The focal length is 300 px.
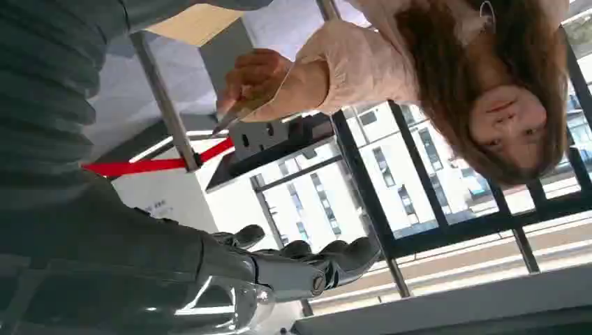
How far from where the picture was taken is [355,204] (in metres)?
4.020

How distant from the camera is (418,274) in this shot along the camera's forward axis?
411.6cm

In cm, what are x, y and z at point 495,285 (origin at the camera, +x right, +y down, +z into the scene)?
(202.4, 118.4, 304.8)

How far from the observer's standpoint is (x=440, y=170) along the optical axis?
347.2 centimetres

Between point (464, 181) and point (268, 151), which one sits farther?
point (464, 181)

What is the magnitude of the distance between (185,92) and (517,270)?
437.7 cm

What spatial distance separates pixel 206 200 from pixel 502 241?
11.962 ft

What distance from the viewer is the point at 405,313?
3320mm

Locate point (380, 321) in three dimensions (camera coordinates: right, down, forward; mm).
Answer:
(948, 1726, 3414)

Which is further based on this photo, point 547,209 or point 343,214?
point 343,214

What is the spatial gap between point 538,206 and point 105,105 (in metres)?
4.249

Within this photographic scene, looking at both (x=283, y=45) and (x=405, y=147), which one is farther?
(x=405, y=147)

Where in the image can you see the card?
[233,116]

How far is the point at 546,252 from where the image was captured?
3.527 metres

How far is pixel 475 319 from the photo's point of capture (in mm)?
3106

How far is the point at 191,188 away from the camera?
3297 mm

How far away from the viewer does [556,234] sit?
348.2cm

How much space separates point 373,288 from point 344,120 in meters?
2.422
